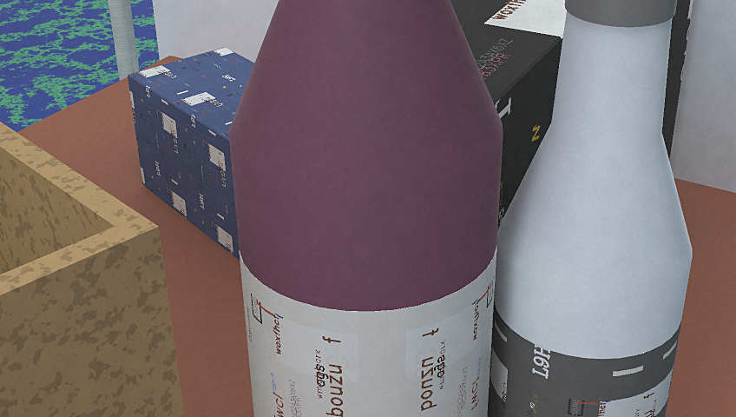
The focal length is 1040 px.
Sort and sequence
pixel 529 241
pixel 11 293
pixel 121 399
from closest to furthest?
pixel 11 293 < pixel 121 399 < pixel 529 241

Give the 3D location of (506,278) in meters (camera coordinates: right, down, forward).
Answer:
(0.043, 0.022, 0.321)

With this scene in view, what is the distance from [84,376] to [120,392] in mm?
14

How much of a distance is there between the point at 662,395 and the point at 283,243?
0.462 feet

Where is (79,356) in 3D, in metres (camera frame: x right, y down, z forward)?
(-0.076, 0.039, 0.273)

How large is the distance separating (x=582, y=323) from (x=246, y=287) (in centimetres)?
9.9

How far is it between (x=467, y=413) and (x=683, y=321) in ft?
0.80

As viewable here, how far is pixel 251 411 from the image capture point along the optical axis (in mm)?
465

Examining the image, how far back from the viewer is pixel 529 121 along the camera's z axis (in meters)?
0.36

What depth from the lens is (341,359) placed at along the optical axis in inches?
11.18

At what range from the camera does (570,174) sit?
0.978 ft

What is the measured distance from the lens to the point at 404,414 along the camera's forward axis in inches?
11.61

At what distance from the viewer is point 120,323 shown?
0.28 metres

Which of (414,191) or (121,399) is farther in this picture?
(121,399)

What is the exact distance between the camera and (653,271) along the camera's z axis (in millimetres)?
302

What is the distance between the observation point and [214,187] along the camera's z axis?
0.56m

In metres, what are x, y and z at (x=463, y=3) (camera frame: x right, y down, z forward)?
(0.036, -0.078, 0.398)

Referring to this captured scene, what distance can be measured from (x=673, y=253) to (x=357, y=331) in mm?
98

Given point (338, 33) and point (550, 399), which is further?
point (550, 399)

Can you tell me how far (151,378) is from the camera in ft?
0.96

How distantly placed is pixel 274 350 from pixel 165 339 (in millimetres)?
31

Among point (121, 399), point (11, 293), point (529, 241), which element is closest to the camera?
point (11, 293)

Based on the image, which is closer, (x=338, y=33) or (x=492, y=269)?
(x=338, y=33)
